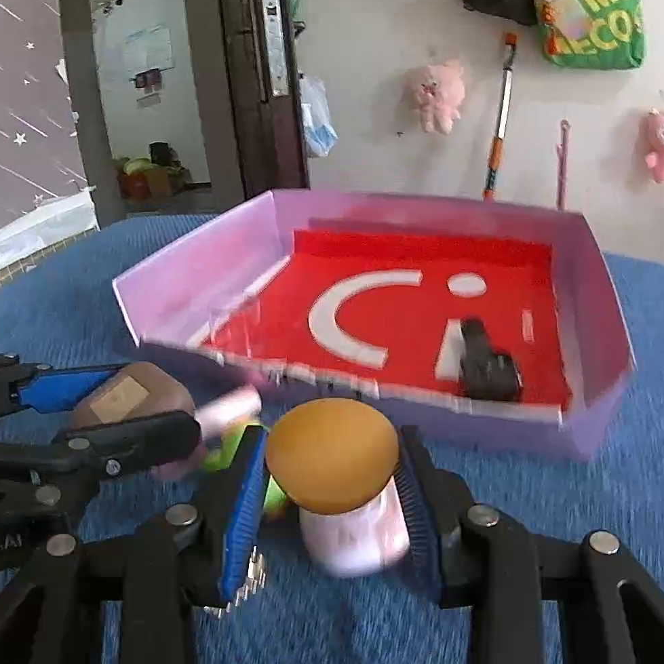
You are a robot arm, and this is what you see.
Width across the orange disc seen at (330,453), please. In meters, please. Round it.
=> My estimate is 0.04 meters.
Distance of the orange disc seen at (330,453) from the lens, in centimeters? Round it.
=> About 11 centimeters from the camera.
